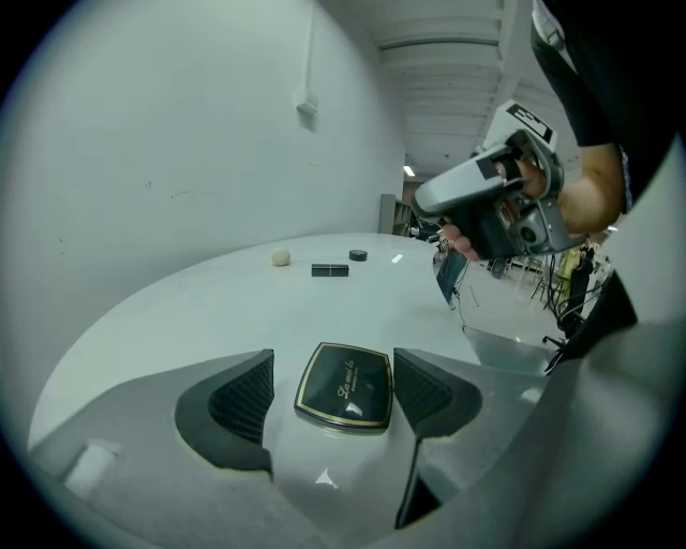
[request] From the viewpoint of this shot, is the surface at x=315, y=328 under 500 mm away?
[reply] yes
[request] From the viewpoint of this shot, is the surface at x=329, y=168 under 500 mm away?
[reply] no
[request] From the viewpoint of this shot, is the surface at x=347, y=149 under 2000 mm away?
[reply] yes
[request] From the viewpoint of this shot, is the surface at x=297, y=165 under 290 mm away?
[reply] no
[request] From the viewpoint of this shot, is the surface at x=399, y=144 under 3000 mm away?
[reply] yes
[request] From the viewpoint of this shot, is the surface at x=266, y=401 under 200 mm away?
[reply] yes
